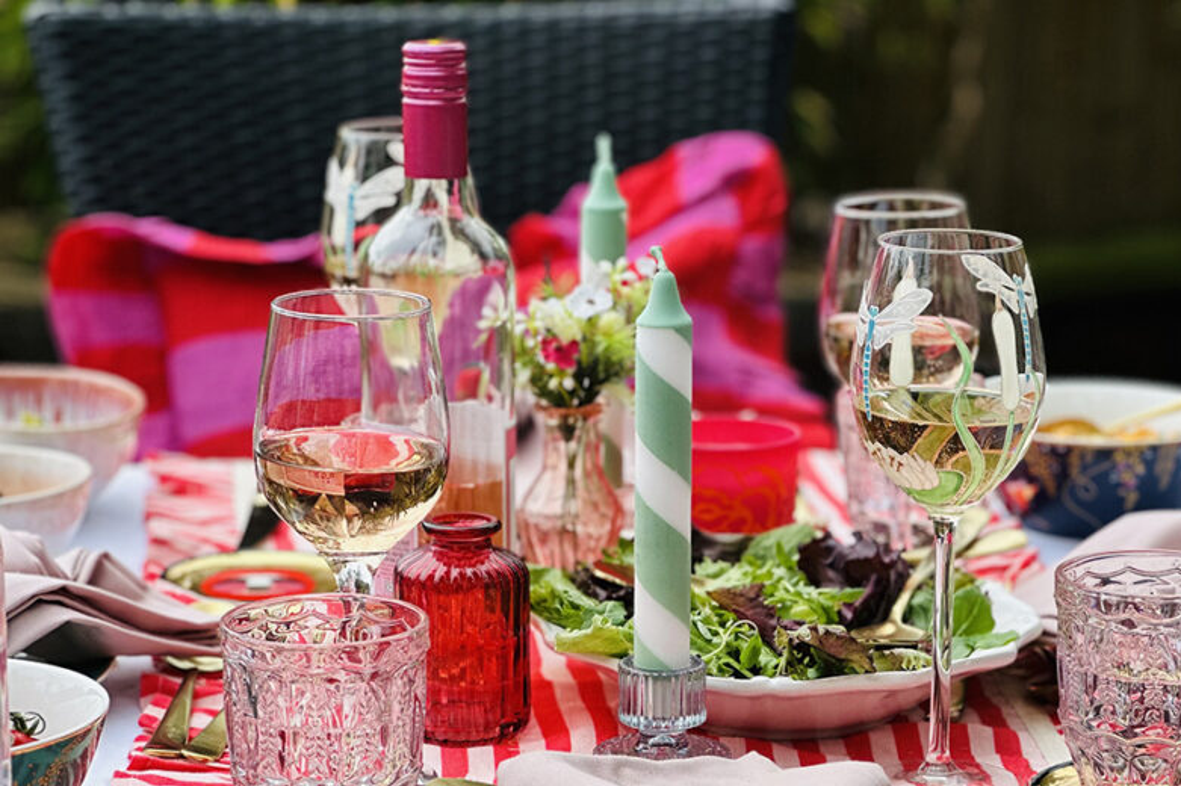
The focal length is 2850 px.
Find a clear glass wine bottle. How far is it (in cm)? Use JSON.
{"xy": [455, 277], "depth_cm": 152.4}
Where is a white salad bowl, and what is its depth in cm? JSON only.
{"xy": [836, 693], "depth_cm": 128.1}
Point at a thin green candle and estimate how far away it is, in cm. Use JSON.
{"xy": [663, 475], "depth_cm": 120.2}
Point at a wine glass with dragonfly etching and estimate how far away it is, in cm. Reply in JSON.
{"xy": [948, 434], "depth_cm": 121.9}
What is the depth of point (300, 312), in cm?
123.5
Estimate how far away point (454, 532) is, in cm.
129.0
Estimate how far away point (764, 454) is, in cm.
153.7
